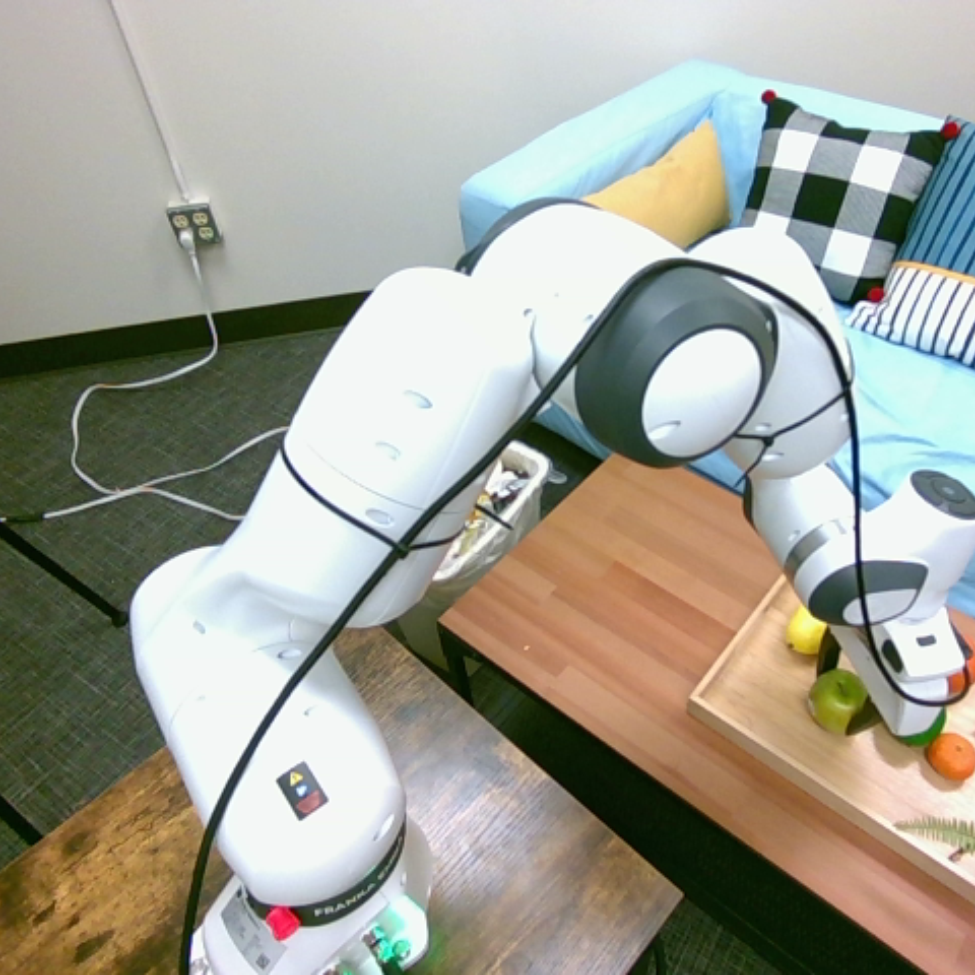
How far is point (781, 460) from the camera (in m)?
0.54
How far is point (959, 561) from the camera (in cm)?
71.6
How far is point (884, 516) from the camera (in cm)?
70.1
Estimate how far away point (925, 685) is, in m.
0.76
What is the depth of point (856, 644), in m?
0.86
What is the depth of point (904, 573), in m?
0.69
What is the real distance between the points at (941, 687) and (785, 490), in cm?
24.3
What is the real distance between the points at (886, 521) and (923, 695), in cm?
19.1
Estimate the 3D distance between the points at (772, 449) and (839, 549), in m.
0.20
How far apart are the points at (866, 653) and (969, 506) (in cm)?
22.4
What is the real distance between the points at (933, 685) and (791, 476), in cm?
34.4
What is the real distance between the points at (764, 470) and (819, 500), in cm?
20.3
